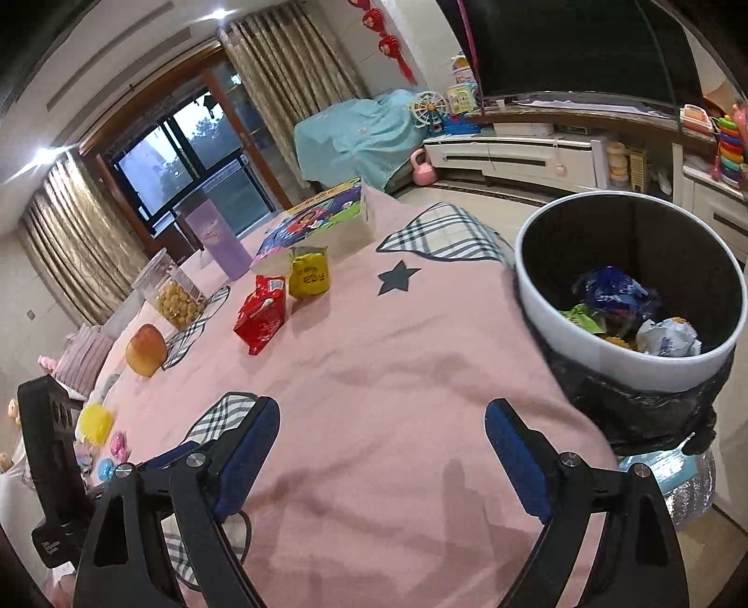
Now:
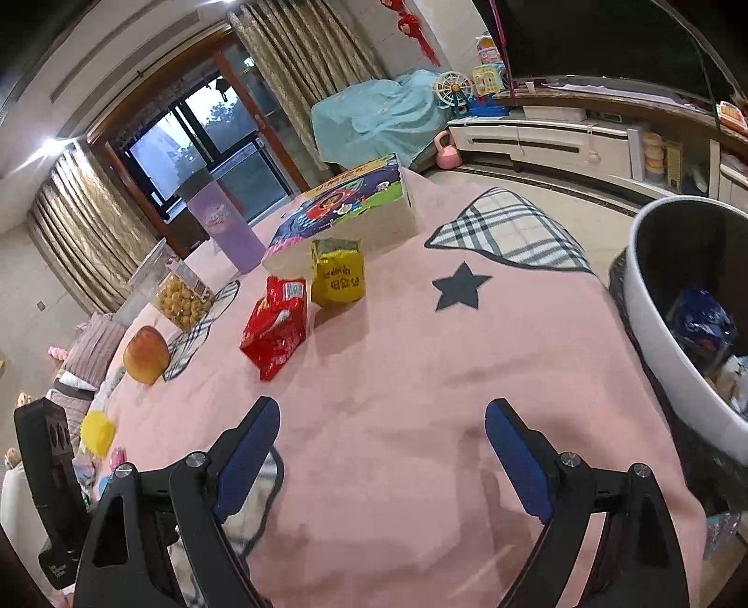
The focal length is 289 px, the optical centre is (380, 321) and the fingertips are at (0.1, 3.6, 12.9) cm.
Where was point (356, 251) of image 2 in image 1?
[322, 254]
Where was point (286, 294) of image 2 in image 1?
[270, 287]
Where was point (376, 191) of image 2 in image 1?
[341, 209]
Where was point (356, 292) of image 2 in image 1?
[322, 285]
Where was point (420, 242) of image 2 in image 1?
[372, 248]
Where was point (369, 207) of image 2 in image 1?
[334, 222]
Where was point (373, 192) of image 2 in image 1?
[339, 210]
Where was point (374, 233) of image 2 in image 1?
[337, 242]
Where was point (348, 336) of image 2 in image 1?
[316, 318]
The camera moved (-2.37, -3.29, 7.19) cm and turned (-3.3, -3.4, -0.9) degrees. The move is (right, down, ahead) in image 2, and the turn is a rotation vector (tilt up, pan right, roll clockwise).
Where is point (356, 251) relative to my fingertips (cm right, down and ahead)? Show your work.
Same point in image 1: (322, 254)
Lens distortion: too large to triangulate
Estimated depth ≈ 21.5 cm
Right of the camera = (x − centre x) × depth / focal length = (356 − 380) × 21.5 / 289 = -1.8 cm
Down from the camera = (y − centre y) × depth / focal length = (251 − 321) × 21.5 / 289 = -5.2 cm
From the fingertips = (right, down, depth) − fingertips = (-1.8, -5.2, 21.5) − (0.1, 3.6, 12.9) = (-1.9, -8.8, 8.6) cm
Between the fingers? no
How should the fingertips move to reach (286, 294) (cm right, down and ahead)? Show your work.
Same point in image 1: (270, 287)
Lens distortion: small
With the camera's turn undone = (270, 287) rotated by (3.3, 3.4, 0.9) degrees = (289, 269)
Parallax in y = 269 − 294 = -25 px
Pixels from centre = 269 − 321 = -52 px
Depth = (focal length × move down − pixels from centre × move ahead) / parallax = (289 × (-3.29) − (-52) × 7.19) / (-25) = (-950.81 − (-373.88)) / (-25) = -576.93 / (-25) = 23.1 cm
Right of the camera ≈ -7.8 cm
Down from the camera ≈ -2.3 cm
From the fingertips = (right, down, depth) − fingertips = (-7.8, -2.3, 23.1) − (0.1, 3.6, 12.9) = (-7.9, -5.9, 10.2) cm
Between the fingers? no
